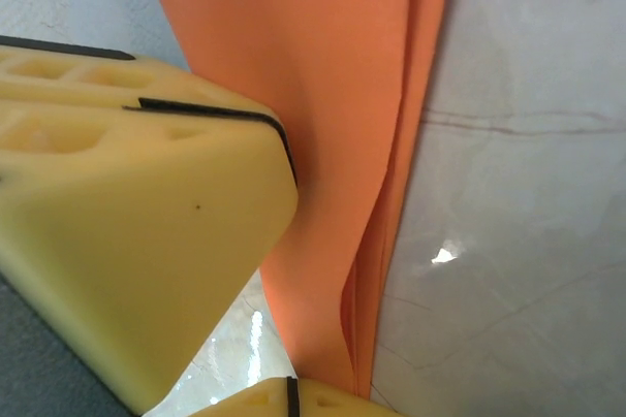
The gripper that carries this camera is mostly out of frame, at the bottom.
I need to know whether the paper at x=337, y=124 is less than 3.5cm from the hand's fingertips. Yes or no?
no
